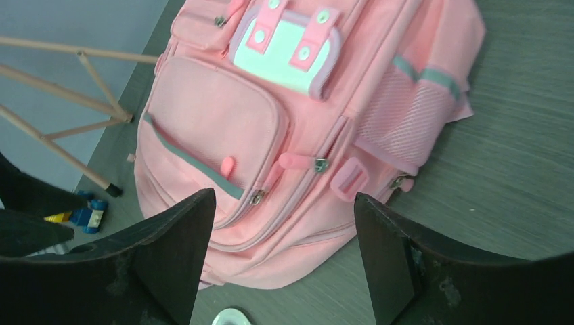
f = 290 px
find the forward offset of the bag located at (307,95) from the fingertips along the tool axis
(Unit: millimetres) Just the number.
125
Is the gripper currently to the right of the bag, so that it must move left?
No.
